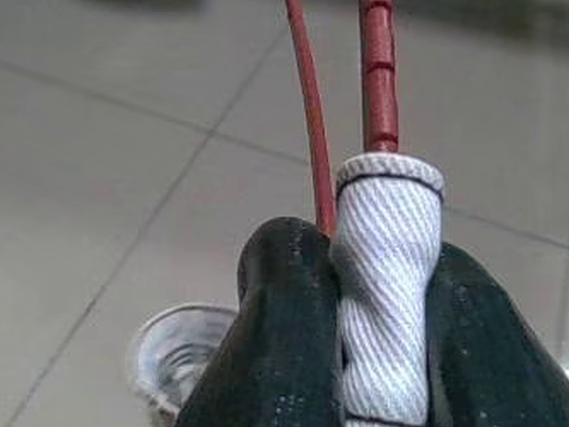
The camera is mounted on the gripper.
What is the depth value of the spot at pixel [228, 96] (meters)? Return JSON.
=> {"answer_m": 1.116}
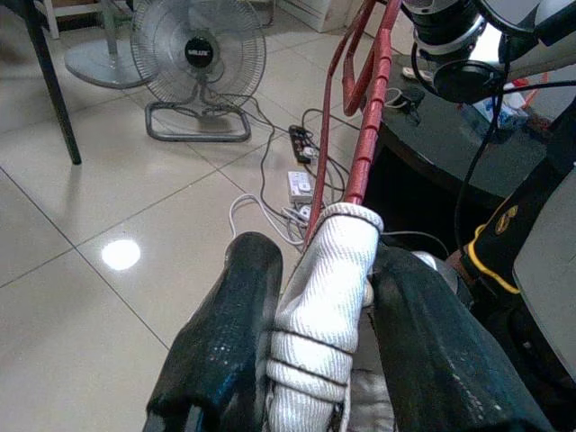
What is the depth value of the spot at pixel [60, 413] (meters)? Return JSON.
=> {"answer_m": 0.814}
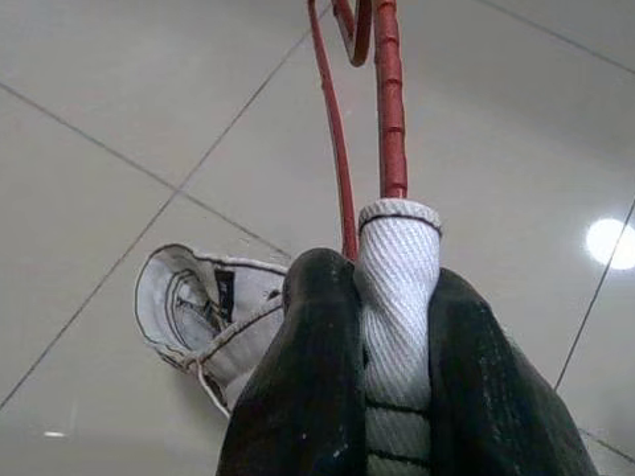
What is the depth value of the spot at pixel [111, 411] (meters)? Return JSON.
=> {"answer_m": 0.661}
